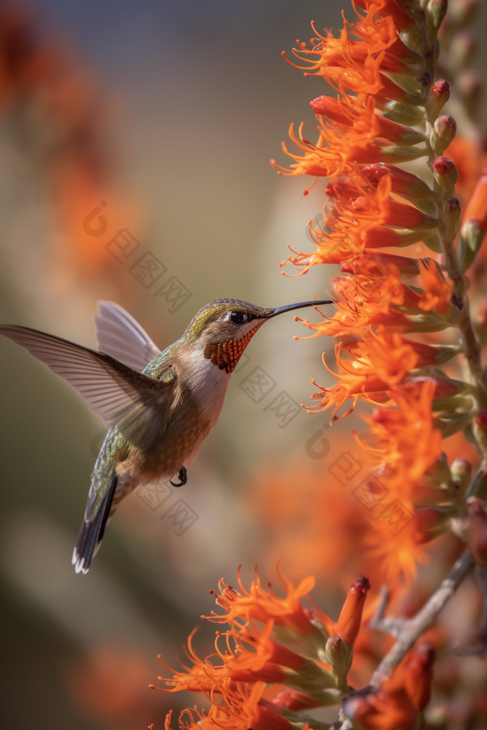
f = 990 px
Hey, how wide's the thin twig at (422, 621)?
0.4 centimeters

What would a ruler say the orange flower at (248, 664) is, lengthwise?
4.1 centimeters

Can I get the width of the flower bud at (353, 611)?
0.5 centimeters

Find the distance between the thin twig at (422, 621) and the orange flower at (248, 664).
4.3 centimeters

